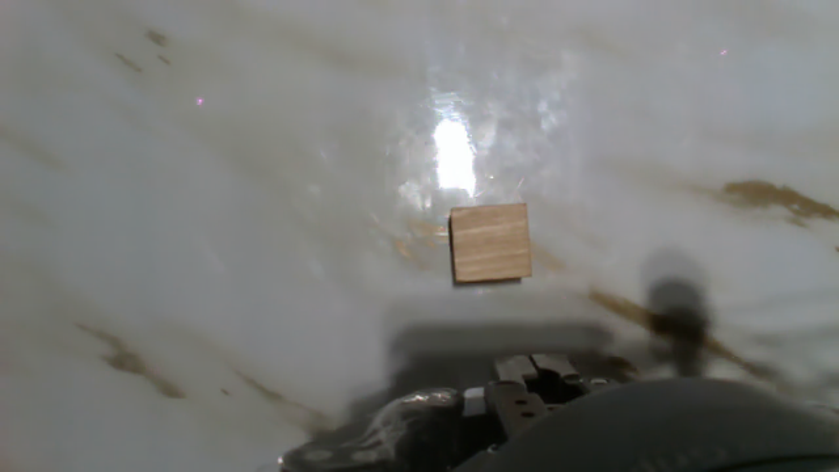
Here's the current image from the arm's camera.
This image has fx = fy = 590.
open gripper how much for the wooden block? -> 0.030 m
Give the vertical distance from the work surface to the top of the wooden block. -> 0.029 m
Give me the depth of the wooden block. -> 0.233 m
